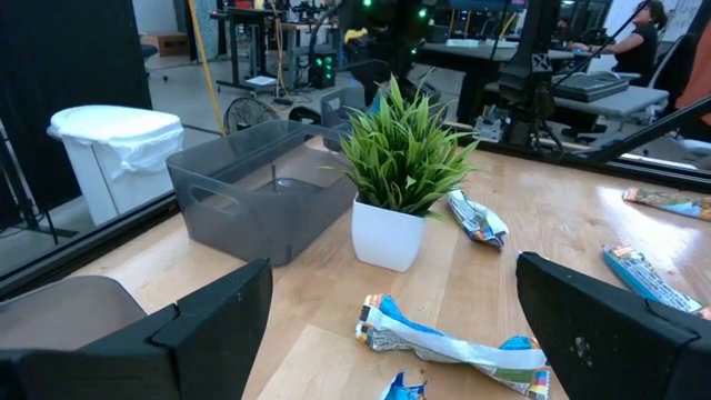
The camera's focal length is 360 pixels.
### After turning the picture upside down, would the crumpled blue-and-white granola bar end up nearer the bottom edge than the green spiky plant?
No.

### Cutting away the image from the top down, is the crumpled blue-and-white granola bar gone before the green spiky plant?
No.

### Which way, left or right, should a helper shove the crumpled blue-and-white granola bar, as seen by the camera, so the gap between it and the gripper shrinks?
Left.

